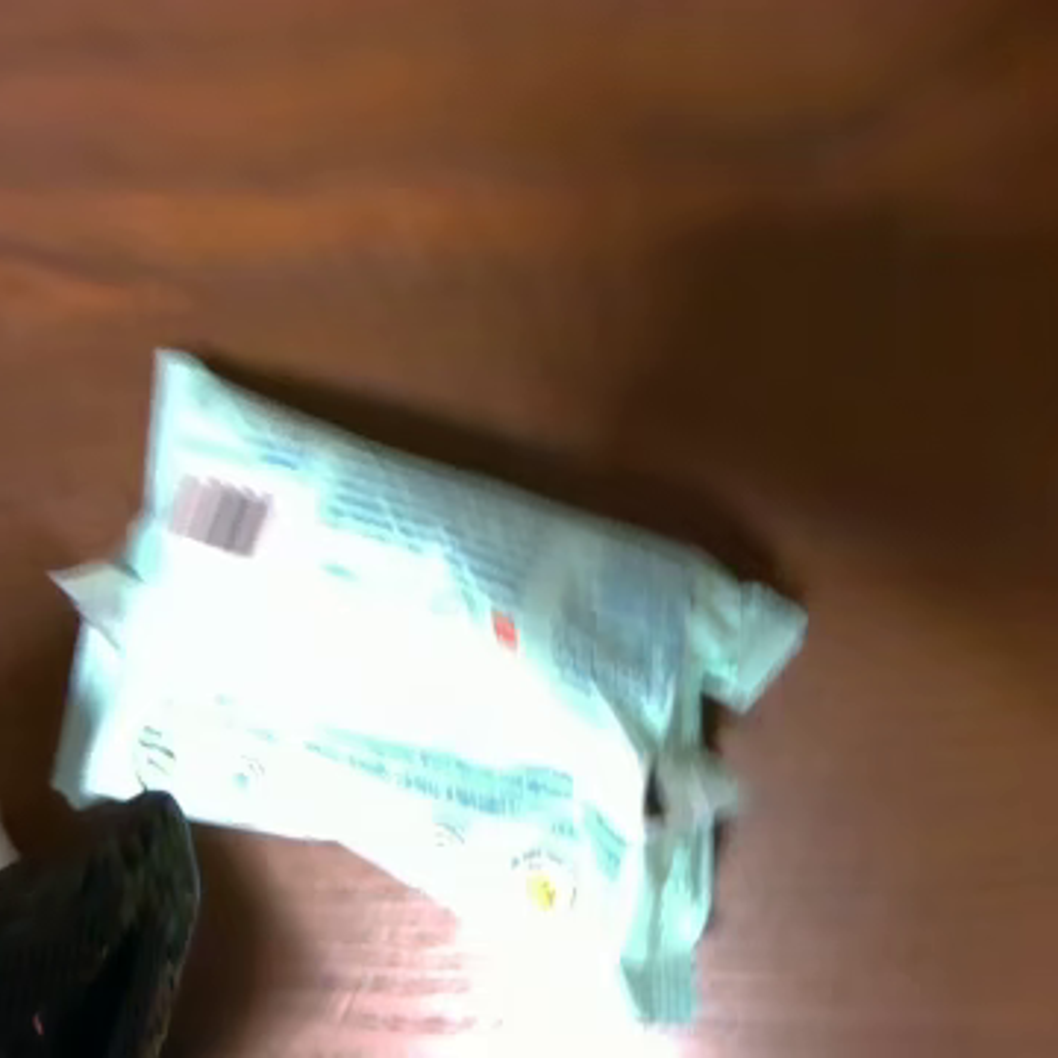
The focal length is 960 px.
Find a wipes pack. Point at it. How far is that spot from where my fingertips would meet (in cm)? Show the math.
Where the fingertips would meet: pixel (632, 875), depth ≈ 9.5 cm
Wipes pack: pixel (404, 659), depth ≈ 16.3 cm
Forward = object depth − fingertip depth = 16.3 − 9.5 = 6.8 cm
Right of the fingertips ≈ -3.9 cm
Down from the fingertips ≈ -1.2 cm
Distance = √(forward² + right² + down²) = √(6.8² + (-3.9)² + (-1.2)²) = 7.9 cm
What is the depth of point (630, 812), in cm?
15.4
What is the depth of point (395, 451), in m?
0.184
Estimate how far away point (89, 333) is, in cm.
19.2
